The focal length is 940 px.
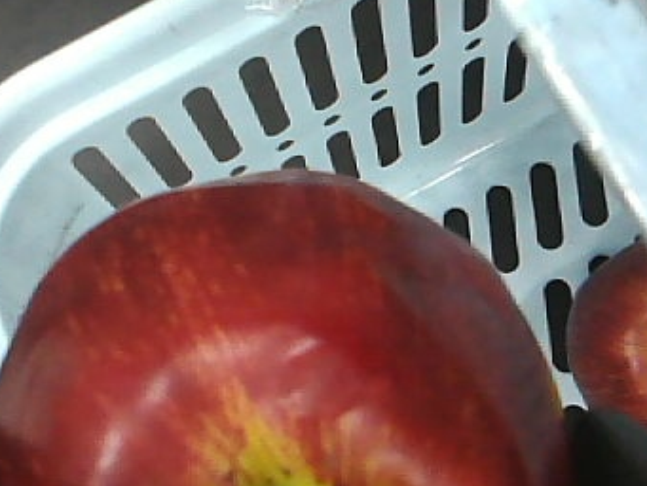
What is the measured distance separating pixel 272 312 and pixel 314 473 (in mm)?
17

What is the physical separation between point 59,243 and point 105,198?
1.7 cm

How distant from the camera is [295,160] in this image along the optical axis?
0.944 feet

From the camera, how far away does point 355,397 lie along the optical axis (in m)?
0.096

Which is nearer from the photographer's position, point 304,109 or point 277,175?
point 277,175

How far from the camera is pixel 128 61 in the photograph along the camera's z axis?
0.224 m

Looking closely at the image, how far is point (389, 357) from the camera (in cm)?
9.8

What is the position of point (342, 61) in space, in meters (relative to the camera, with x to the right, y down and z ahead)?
(0.006, -0.049, 0.255)

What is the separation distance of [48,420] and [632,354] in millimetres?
213

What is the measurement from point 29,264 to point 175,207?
5.31 inches

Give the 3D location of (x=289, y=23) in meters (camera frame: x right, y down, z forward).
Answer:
(-0.008, -0.054, 0.230)

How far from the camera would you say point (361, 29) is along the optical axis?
10.13 inches

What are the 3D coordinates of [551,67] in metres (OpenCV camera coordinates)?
(0.026, -0.020, 0.108)

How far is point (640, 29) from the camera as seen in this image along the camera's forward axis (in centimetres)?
10.5

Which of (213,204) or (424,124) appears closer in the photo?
(213,204)

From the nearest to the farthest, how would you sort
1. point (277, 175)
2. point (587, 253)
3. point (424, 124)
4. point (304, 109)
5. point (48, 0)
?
1. point (277, 175)
2. point (304, 109)
3. point (424, 124)
4. point (587, 253)
5. point (48, 0)

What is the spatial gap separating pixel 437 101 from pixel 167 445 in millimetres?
227

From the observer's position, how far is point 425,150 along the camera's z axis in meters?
0.338

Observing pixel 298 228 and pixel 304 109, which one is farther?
pixel 304 109

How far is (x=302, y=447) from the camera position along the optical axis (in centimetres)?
9.7

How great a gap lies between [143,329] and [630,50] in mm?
60

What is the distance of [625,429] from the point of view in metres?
0.109

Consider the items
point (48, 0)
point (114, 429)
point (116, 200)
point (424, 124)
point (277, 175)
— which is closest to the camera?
point (114, 429)
